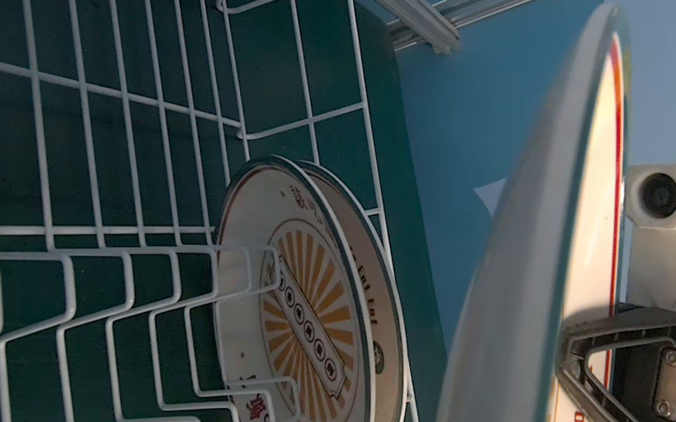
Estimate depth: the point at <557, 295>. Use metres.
~0.066 m.
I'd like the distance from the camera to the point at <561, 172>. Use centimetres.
~7.4 cm.
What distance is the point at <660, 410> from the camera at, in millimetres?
~189 mm.
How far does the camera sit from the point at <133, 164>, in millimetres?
~337 mm.
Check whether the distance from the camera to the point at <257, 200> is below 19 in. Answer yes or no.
Yes.
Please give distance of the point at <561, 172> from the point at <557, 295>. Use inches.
~0.8 in.
